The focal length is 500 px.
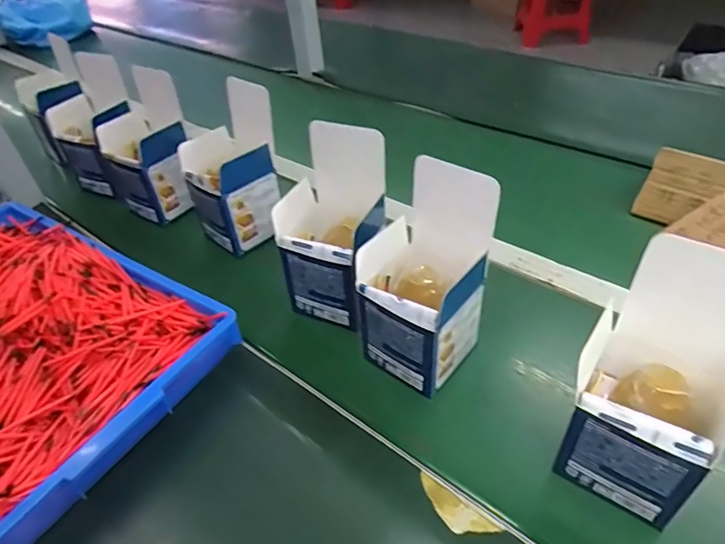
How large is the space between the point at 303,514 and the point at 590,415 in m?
0.29

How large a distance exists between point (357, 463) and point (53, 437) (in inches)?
10.74

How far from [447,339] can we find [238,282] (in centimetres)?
32.9

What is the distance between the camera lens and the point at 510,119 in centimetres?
122.6

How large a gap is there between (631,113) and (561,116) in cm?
15.0

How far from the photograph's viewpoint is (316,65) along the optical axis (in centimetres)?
104.0

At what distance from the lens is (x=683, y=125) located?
1.09 meters

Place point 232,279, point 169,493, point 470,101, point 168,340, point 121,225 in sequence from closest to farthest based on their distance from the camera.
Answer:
1. point 169,493
2. point 168,340
3. point 232,279
4. point 121,225
5. point 470,101

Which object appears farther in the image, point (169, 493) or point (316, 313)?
point (316, 313)

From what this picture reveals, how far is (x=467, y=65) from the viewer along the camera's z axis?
1.15 meters

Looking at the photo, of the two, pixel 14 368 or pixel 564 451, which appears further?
pixel 14 368

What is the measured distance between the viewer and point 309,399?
2.107ft

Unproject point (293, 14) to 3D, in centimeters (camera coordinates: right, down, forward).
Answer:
(-13.6, -50.9, 98.1)

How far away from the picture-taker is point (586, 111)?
1.17m

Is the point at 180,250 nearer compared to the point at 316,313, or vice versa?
the point at 316,313

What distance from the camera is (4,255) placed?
20.20 inches

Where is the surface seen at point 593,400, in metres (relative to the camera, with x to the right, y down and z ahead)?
(0.154, 0.086, 0.330)

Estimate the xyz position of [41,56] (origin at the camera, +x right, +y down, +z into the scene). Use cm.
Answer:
(-102.7, -68.8, 158.9)

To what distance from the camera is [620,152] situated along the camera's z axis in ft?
3.84

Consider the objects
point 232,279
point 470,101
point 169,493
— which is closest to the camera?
point 169,493

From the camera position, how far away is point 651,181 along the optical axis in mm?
605

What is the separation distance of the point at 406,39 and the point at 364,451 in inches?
36.09

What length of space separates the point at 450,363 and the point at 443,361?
0.02 m
